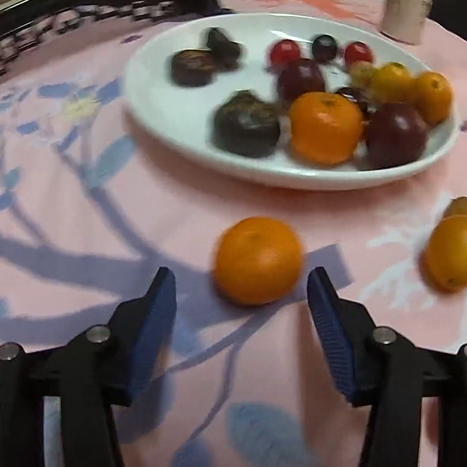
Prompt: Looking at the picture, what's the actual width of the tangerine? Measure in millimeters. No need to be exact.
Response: 36 millimetres, roughly.

